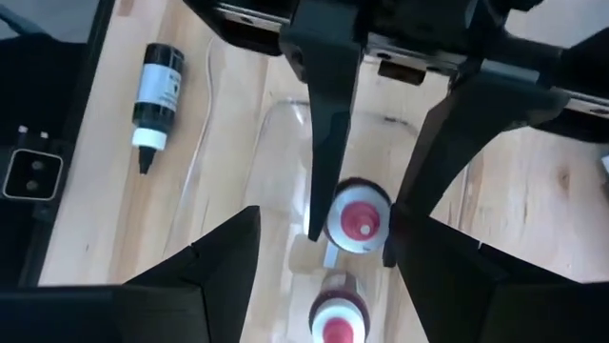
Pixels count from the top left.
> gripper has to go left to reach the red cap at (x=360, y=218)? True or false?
False
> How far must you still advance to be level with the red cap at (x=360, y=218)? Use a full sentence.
The fingertips would draw level with the red cap at (x=360, y=218) after a forward move of 0.4 inches.
